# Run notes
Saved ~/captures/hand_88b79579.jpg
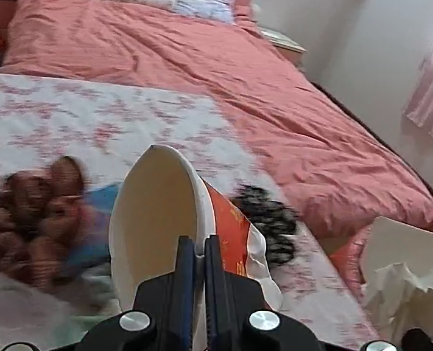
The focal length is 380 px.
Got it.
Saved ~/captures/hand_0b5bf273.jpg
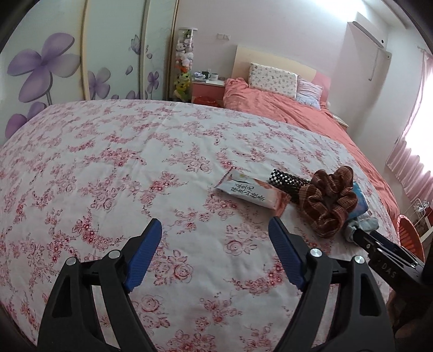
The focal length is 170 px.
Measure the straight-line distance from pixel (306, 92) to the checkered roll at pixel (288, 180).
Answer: Roughly 231.3 cm
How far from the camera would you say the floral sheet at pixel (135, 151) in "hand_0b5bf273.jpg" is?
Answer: Roughly 24.4 cm
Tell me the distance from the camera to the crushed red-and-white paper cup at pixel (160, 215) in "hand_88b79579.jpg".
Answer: Roughly 16.4 cm
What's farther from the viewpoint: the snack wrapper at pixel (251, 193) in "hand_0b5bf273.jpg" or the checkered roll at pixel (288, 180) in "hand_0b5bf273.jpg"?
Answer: The checkered roll
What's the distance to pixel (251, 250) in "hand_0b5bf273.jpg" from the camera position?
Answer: Roughly 15.9 cm
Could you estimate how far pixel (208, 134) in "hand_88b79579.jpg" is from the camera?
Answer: Roughly 50.6 cm
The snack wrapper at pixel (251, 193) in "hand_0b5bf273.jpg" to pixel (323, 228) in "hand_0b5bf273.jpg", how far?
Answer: Roughly 10.4 cm
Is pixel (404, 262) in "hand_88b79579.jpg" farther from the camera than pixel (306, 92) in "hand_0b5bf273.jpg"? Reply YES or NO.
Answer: NO
